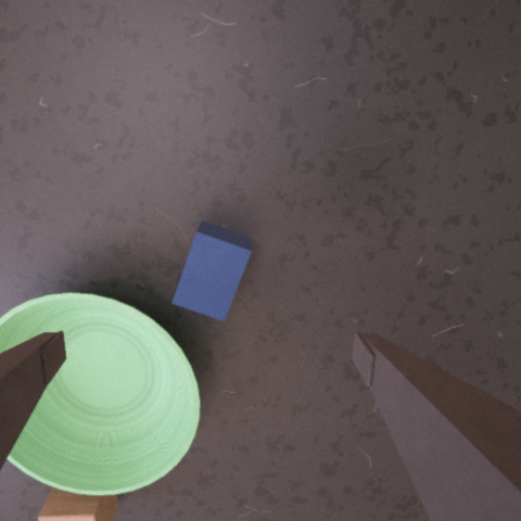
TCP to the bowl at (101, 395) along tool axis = 0.14 m
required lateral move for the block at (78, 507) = Left
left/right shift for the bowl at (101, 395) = Left by 0.08 m
